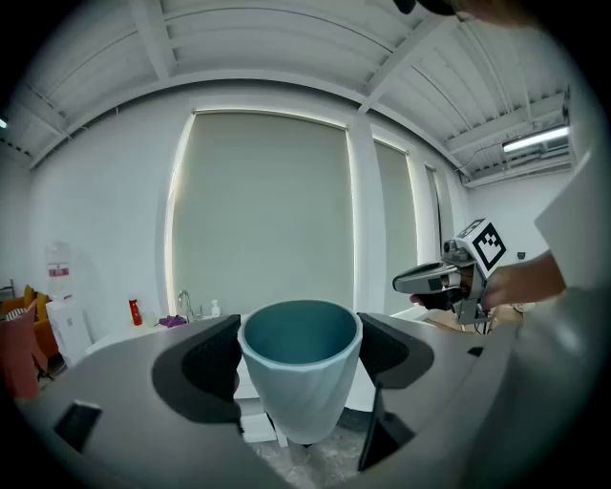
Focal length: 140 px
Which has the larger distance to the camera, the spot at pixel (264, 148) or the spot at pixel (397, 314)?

Between the spot at pixel (264, 148) and the spot at pixel (397, 314), the more distant from the lens is the spot at pixel (397, 314).

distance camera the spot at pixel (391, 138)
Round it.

Seen from the camera, the spot at pixel (391, 138) lies at a depth of 1.4 meters.

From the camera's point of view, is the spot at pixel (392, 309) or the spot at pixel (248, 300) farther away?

Of the pair the spot at pixel (248, 300) and the spot at pixel (392, 309), the one farther out is the spot at pixel (392, 309).

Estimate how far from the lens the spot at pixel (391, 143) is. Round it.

The spot at pixel (391, 143) lies at roughly 1.5 meters from the camera.

